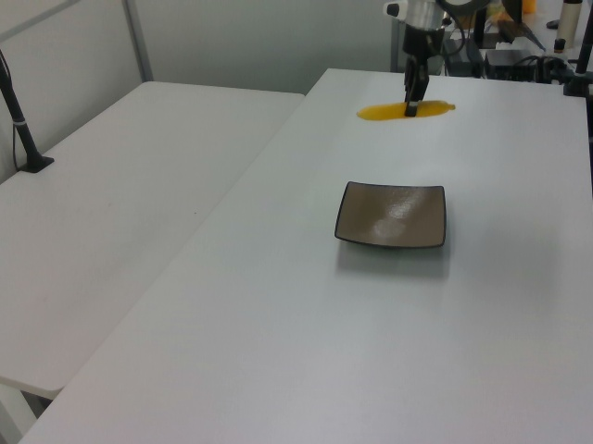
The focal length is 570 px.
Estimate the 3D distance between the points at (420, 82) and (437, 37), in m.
0.089
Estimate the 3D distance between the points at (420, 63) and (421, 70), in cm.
1.4
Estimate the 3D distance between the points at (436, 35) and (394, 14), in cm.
9.5
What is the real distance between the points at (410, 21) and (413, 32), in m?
0.022
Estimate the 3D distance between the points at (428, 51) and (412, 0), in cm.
9.9
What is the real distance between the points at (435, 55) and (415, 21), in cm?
8.1
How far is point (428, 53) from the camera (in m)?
1.091
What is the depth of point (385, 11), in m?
1.115
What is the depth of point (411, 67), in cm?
112.5
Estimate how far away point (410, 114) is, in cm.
118.0
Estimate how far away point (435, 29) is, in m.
1.071
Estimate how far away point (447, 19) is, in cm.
105.9
